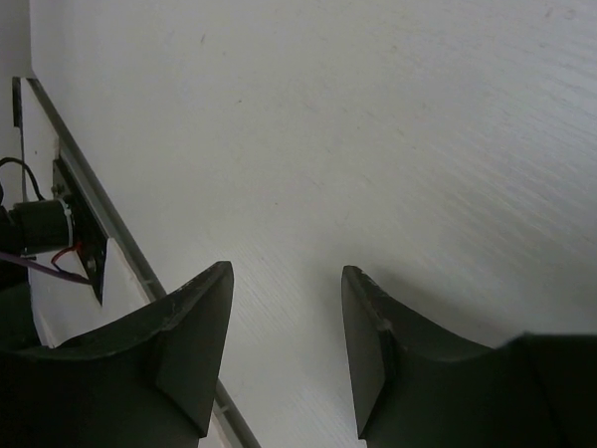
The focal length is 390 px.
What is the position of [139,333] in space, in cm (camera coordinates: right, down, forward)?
(-3.4, 2.3, 8.3)

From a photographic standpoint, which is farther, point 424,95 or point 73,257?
point 73,257

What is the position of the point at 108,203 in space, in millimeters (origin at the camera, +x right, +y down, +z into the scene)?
(-200, -21, 412)

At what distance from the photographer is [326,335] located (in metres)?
0.193

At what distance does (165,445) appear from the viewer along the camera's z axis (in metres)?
0.081

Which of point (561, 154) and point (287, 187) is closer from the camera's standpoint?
point (561, 154)

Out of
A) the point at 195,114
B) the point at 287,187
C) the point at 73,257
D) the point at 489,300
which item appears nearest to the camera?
the point at 489,300

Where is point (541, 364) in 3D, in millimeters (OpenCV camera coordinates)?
(21, 12, 33)

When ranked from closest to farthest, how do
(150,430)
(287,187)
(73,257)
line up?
1. (150,430)
2. (287,187)
3. (73,257)

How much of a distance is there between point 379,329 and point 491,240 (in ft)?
0.213

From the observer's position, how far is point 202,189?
262 mm

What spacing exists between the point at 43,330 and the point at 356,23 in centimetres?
92.8

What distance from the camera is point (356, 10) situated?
154 mm

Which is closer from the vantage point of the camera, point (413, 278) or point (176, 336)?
point (176, 336)

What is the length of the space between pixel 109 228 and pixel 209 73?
24.4 cm

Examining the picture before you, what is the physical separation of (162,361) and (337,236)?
112 mm

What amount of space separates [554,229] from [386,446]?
8.1 centimetres

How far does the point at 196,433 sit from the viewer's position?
10.2 centimetres

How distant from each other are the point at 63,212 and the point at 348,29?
0.446 metres

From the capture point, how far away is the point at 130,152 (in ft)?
1.135

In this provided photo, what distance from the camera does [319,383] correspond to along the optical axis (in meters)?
0.202

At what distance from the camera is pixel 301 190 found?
0.627ft

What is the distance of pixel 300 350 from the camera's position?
20.9 cm
